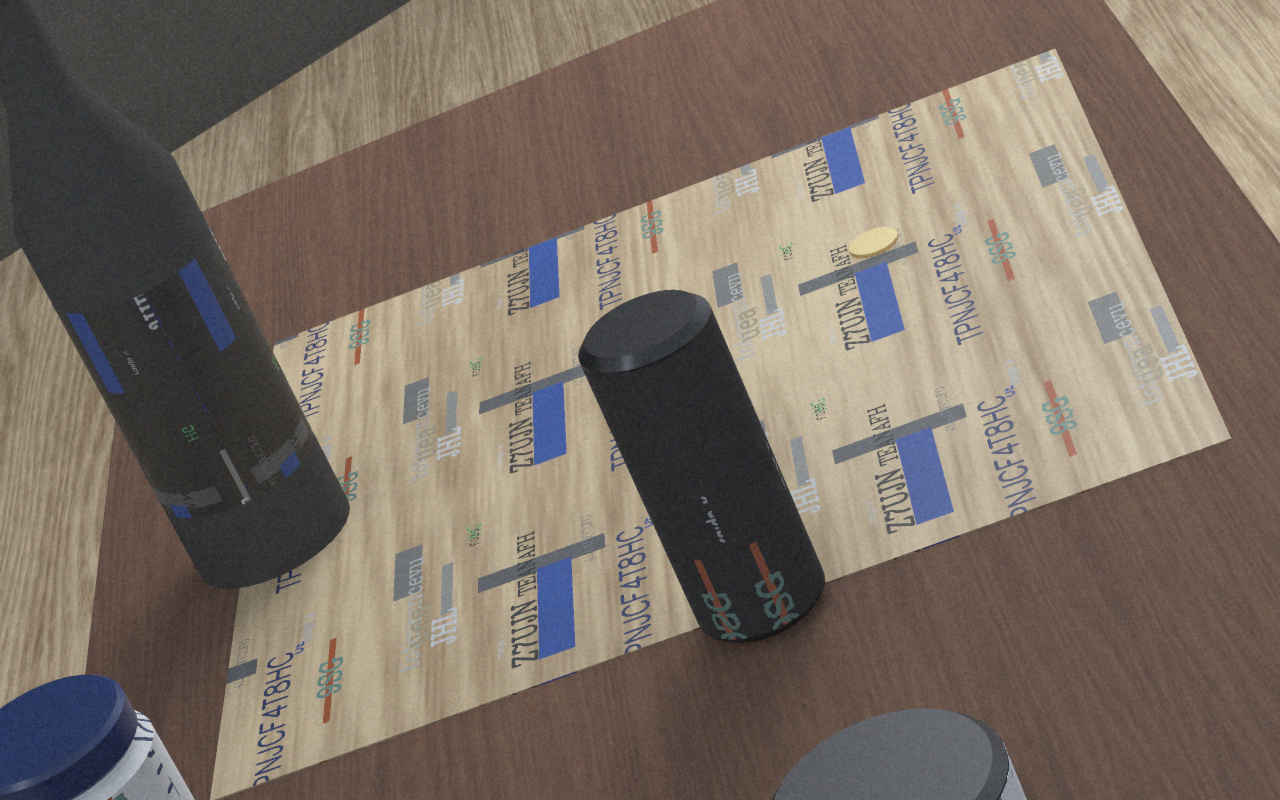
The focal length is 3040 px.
From where this photo was taken, how far away is pixel (x=781, y=498)? No need to be exact. Reply in plain English. -> Roughly 45in from the viewpoint.
What's the depth to the coin at (x=873, y=242)? No need to be exact. Reply in plain English. -> Its depth is about 56in.
Looking at this photo, what's the depth of pixel (x=377, y=469)? No need to be exact. Reply in plain English. -> I'd estimate 56in.
Need to know how much deeper pixel (x=767, y=400) is than the can at (x=702, y=465). No need to be exact. Reply in plain English. -> Close to 8in.
